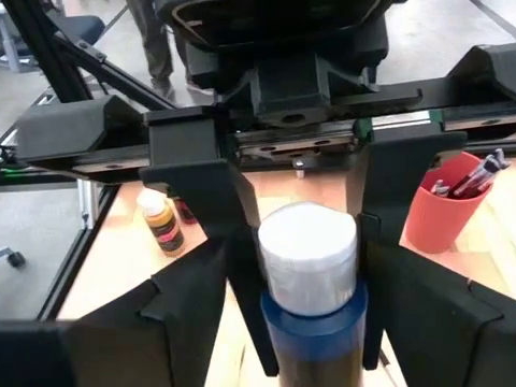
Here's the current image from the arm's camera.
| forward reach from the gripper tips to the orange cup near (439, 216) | 23.5cm |
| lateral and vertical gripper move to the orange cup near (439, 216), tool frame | right 16.6cm, then down 9.7cm |
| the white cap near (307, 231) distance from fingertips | 1.9cm |
